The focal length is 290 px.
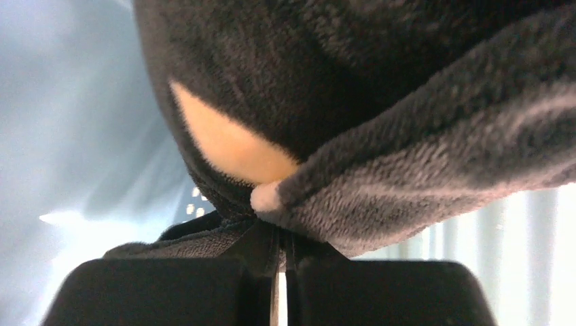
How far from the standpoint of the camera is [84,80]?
7.72 inches

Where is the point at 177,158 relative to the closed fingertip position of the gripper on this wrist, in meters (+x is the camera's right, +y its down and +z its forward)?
(-0.094, -0.025, 0.101)

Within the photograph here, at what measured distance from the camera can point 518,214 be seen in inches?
7.35

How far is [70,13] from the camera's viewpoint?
0.187m

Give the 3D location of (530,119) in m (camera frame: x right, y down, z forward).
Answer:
(0.052, -0.010, 0.062)

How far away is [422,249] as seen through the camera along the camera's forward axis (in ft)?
0.785

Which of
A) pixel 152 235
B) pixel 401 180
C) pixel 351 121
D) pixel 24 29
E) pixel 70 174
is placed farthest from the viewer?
pixel 152 235

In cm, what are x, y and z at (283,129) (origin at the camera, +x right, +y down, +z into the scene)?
(-0.2, -1.2, 9.6)

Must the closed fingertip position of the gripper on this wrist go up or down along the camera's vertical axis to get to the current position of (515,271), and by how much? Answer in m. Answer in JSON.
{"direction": "down", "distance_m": 0.051}

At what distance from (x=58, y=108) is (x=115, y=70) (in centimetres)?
4.5

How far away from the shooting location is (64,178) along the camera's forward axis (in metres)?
0.199

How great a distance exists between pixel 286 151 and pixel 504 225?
0.177 meters

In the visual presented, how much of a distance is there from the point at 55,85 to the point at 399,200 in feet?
0.713

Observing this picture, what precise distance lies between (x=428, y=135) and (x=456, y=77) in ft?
0.046

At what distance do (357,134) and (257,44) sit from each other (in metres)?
0.038

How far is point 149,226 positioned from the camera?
242 mm

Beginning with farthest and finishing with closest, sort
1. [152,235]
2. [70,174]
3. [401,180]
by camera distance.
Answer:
[152,235] → [70,174] → [401,180]

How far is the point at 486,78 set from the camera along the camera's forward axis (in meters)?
0.061

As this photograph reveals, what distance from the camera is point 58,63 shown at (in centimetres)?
18.5

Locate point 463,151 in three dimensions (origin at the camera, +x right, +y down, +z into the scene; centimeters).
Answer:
(4.1, -0.3, 6.8)

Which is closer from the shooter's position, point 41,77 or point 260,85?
point 260,85

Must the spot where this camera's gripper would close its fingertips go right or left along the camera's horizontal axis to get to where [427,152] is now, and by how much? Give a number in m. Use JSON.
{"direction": "right", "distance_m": 0.035}

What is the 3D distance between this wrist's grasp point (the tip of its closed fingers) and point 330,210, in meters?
0.065

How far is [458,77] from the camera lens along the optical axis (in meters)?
0.064

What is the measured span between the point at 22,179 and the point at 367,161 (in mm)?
221
